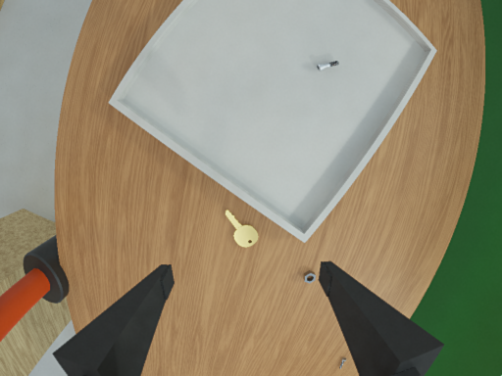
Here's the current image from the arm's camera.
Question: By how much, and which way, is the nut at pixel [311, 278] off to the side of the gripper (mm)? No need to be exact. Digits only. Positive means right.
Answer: 77

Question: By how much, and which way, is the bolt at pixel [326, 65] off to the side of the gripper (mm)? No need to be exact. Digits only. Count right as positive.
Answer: 79

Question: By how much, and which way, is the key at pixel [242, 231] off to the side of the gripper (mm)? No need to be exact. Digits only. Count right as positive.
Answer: -3

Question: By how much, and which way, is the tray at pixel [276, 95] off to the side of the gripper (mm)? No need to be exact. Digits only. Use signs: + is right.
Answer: 31

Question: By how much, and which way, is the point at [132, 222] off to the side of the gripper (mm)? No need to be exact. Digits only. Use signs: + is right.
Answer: -126

